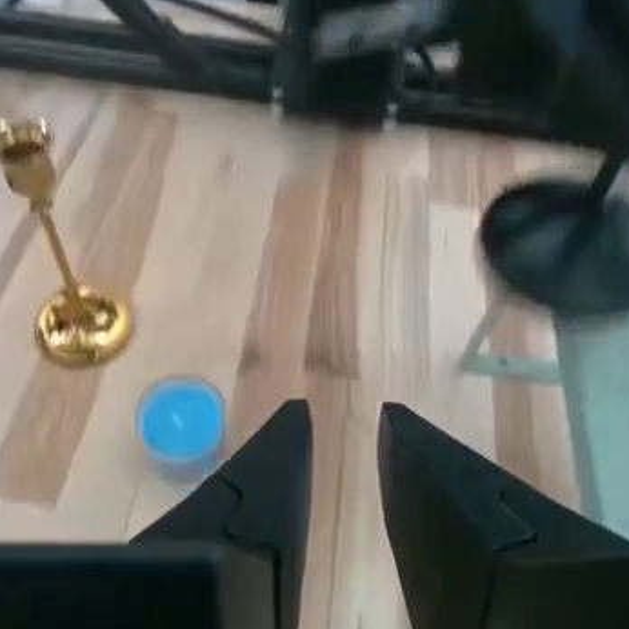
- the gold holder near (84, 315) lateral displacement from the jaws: 15.0 cm left.
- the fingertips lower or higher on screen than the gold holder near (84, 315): Lower.
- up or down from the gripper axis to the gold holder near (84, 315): Down.
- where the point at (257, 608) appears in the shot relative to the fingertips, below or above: Below.
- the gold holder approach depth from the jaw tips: 27.6 cm.
